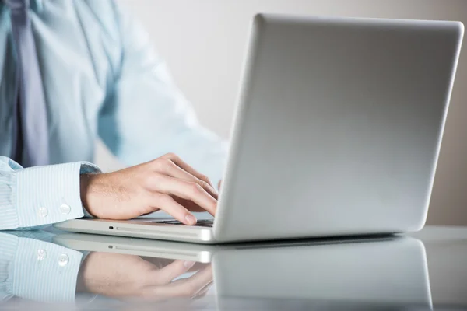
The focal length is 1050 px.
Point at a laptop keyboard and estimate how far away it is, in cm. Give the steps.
Pixel: (198, 224)
Opposite edges: (151, 221), (213, 223)
Span in pixels = sqrt((213 - 151)**2 + (223 - 221)**2) = 62 px
Physical span ~ 7.3 cm
Depth = focal length * physical span / span in pixels = 1050 * 7.3 / 62 = 123.6 cm
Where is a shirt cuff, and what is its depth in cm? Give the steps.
Pixel: (50, 193)
Opposite edges: (17, 212), (96, 166)
Span in pixels = sqrt((96 - 17)**2 + (212 - 166)**2) = 91 px
Physical span ~ 11.5 cm
Depth = focal length * physical span / span in pixels = 1050 * 11.5 / 91 = 132.7 cm
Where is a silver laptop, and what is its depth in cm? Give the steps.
Pixel: (327, 132)
Opposite edges: (62, 228), (461, 39)
Span in pixels = sqrt((461 - 62)**2 + (228 - 39)**2) = 441 px
Physical span ~ 45.9 cm
Depth = focal length * physical span / span in pixels = 1050 * 45.9 / 441 = 109.3 cm
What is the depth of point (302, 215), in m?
1.11
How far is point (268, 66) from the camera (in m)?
1.03
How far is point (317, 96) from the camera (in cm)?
106.8
